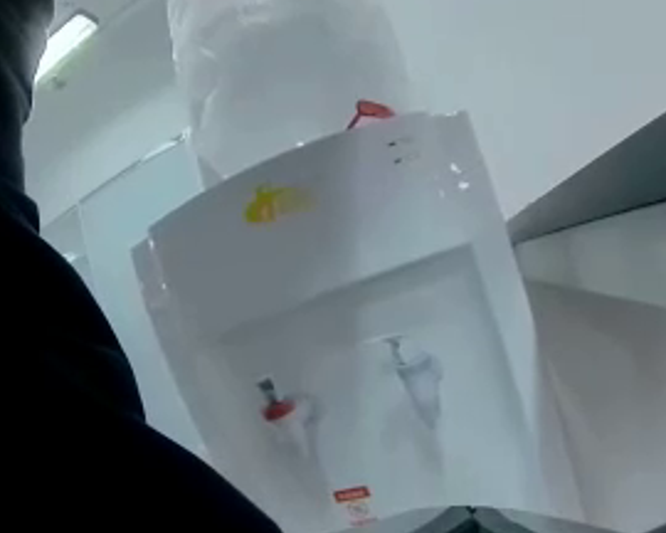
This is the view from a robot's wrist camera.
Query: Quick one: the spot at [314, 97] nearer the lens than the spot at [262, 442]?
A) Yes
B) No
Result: B
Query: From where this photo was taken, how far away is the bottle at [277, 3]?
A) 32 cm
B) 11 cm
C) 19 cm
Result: A
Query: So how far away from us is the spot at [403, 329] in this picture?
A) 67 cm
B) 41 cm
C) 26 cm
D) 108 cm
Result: C
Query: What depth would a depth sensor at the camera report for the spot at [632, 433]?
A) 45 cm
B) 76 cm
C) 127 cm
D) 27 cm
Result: A
